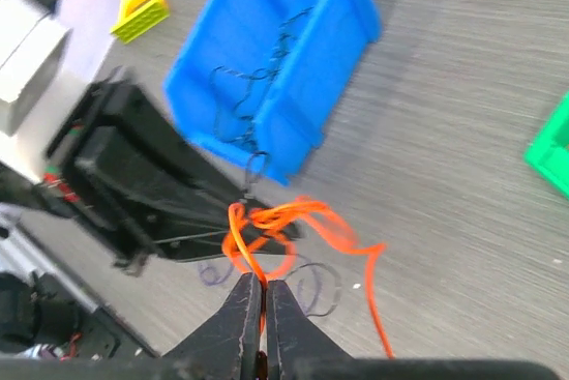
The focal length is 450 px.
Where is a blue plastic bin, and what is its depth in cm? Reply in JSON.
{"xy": [259, 77], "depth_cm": 57.3}
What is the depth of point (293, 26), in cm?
56.5
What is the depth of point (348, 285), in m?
0.451
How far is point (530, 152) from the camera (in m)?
0.365
